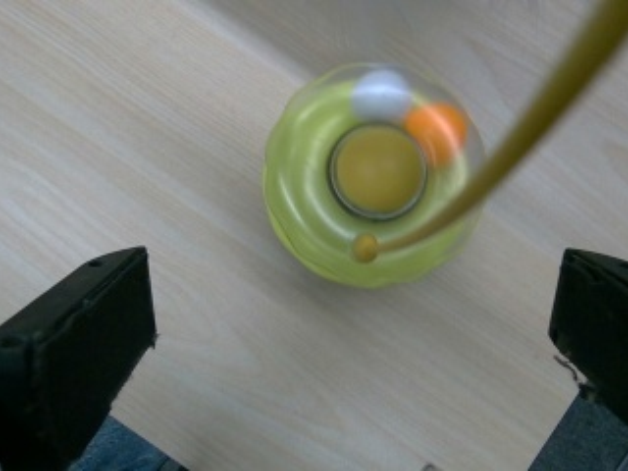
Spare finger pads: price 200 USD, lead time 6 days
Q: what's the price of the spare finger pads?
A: 200 USD
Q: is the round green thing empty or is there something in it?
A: It has a white thing and an orange thing inside.
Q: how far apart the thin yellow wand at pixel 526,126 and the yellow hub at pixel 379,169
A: 110 mm
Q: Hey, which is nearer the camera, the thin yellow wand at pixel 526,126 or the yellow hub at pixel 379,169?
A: the yellow hub
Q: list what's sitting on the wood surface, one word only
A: Toy
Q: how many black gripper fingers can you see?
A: Two fingers
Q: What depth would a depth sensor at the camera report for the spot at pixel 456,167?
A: 157 mm
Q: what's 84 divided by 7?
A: It's 12
